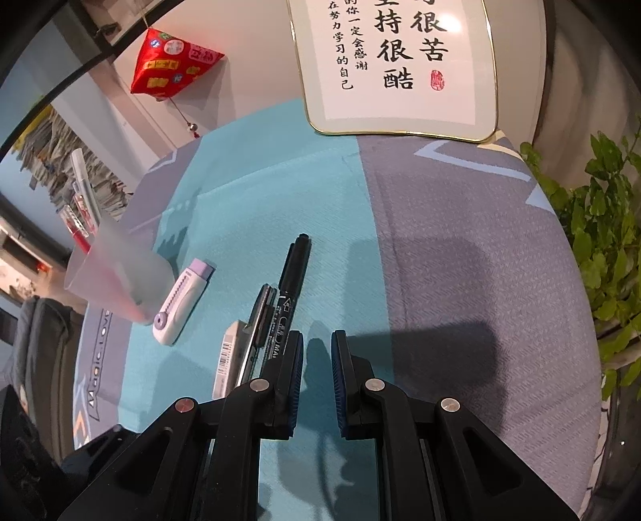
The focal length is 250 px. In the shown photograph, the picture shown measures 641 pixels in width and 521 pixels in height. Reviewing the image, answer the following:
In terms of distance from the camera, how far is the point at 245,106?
0.496 meters

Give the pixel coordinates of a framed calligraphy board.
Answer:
[401,60]

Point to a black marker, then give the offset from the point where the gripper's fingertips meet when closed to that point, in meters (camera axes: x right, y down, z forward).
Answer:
(293, 273), offset (-0.018, -0.037, 0.033)

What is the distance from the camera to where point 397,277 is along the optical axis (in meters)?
0.146

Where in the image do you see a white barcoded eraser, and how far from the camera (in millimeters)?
(228, 357), 141 millimeters

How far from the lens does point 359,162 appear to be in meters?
0.200

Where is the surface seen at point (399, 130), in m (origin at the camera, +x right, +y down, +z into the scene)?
(0.077, -0.137, 0.198)

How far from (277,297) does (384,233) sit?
0.084 metres

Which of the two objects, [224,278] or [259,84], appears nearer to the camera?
[224,278]

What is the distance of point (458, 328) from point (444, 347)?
0.014 meters

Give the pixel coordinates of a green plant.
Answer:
(601, 241)

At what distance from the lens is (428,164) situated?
0.177m

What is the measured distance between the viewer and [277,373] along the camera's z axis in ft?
0.289

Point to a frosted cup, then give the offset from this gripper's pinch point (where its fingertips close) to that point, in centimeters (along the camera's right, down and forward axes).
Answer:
(120, 281), offset (-16.0, -3.1, 2.2)

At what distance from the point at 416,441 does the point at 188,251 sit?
0.239 metres

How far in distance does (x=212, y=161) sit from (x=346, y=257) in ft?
0.829

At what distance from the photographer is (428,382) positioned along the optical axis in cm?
11.4

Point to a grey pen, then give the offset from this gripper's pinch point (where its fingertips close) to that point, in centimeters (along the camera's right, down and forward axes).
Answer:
(259, 317), offset (-3.9, -0.9, 2.3)

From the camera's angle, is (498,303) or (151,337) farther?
(151,337)

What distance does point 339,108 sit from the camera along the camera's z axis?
207 mm

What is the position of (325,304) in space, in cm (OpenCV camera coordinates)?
(0.4, 1.9, 15.3)

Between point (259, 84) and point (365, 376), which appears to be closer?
point (365, 376)

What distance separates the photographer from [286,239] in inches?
7.35
